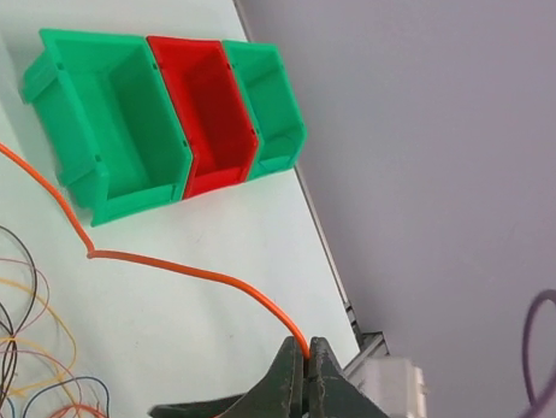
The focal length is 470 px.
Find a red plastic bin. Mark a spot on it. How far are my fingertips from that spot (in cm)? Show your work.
Where the fingertips would meet: pixel (305, 336), depth ≈ 14.9 cm
Red plastic bin: pixel (199, 77), depth ≈ 63.7 cm
Forward = object depth − fingertip depth = 63.7 − 14.9 = 48.8 cm
Right of the fingertips ≈ -15.1 cm
Down from the fingertips ≈ -29.4 cm
Distance = √(forward² + right² + down²) = √(48.8² + (-15.1)² + (-29.4)²) = 58.9 cm
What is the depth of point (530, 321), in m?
0.757
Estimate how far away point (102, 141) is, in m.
0.540
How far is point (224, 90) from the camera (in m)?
0.626
